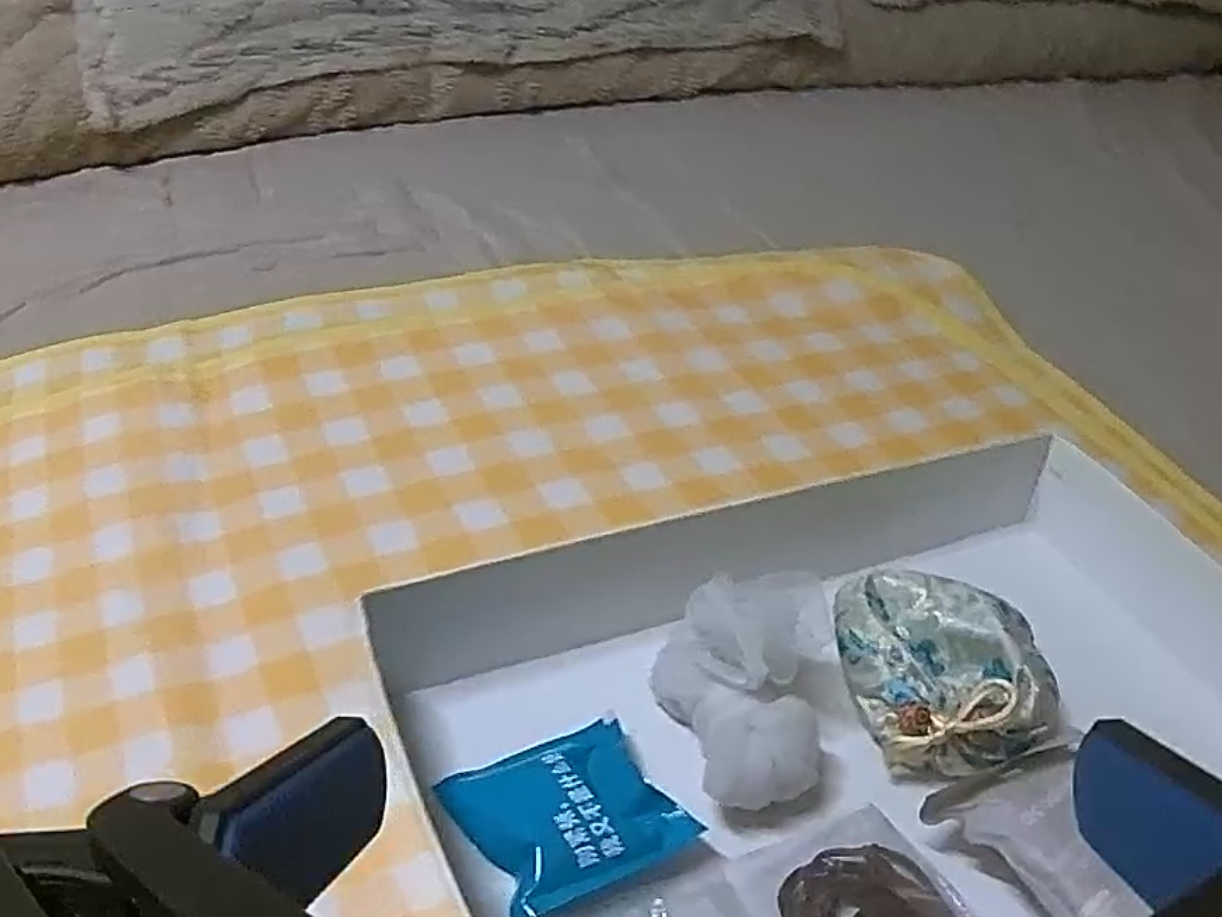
If a tracker's offset is estimated x minus true x (rightward positive), and it put the estimate on the white cotton ball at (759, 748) when the truth was the blue packet at (564, 818), is the offset negative or positive?
positive
To move the view from the white cotton ball over to the blue packet at (564, 818), should the camera pan right or left?
left
